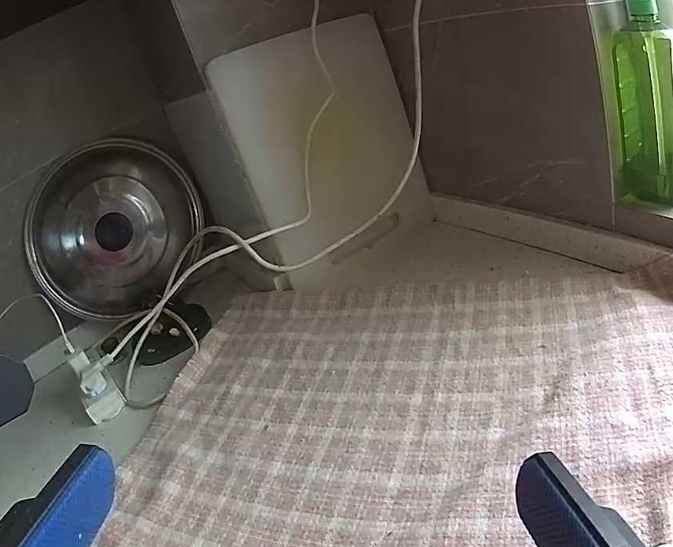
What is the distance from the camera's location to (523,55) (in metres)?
0.520

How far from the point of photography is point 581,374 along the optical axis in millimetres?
407

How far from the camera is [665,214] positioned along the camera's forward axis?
1.550 ft

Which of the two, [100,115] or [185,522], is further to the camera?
[100,115]

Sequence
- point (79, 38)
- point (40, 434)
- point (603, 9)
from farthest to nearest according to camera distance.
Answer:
point (79, 38) → point (40, 434) → point (603, 9)

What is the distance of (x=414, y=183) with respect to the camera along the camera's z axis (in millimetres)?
767

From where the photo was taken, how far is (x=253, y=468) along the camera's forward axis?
17.22 inches

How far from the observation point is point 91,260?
708 mm

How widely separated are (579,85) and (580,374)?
323mm

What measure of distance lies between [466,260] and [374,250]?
150 millimetres

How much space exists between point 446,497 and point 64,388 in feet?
2.036

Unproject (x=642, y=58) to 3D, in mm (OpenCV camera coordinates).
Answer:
(353, -251, 440)

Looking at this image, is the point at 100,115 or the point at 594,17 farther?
the point at 100,115

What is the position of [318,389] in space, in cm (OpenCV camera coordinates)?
(-1.9, 12.4, 51.5)

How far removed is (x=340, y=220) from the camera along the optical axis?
70.3cm

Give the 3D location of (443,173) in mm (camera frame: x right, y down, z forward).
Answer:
(170, -159, 751)

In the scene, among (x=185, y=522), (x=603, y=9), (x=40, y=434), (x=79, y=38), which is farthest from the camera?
(x=79, y=38)

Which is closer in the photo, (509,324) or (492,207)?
(509,324)

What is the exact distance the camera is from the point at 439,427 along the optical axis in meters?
0.421

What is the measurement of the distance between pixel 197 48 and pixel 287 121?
0.155 m

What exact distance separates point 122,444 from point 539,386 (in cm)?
47.8

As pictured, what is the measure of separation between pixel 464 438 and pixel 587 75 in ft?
1.350

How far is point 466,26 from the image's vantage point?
1.838ft
